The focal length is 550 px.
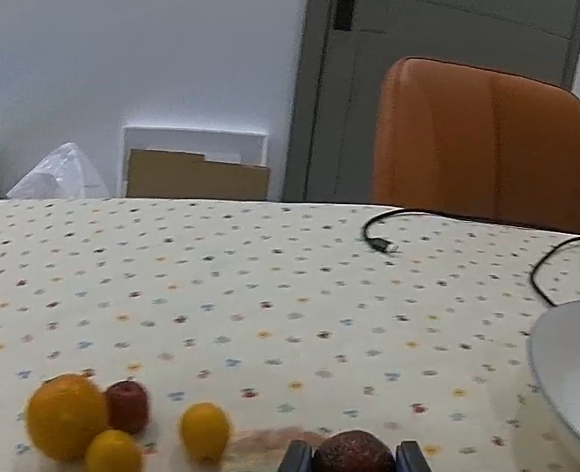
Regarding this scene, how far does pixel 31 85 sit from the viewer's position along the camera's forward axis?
63.95 inches

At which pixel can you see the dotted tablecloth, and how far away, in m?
(216, 289), 0.372 m

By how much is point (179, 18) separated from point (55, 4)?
1.377ft

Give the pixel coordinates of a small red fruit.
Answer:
(128, 408)

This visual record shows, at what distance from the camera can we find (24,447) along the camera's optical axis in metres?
0.22

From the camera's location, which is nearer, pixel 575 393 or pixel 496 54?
pixel 575 393

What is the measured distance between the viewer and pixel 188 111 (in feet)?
5.52

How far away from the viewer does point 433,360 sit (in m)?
0.31

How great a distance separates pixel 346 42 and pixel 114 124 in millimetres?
759

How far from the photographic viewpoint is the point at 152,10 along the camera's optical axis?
156.0cm

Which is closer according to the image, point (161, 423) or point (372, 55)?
point (161, 423)

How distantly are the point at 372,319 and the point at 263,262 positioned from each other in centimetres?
10.6

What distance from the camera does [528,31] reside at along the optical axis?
157.3 centimetres

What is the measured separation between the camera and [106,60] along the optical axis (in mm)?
1610

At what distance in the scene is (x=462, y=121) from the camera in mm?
674

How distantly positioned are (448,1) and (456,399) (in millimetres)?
1561

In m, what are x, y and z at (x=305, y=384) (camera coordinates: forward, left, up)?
(0.287, -0.008, -0.079)

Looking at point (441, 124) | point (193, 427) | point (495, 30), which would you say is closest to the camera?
point (193, 427)

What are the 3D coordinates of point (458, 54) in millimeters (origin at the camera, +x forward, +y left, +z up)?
(1610, -508, 585)
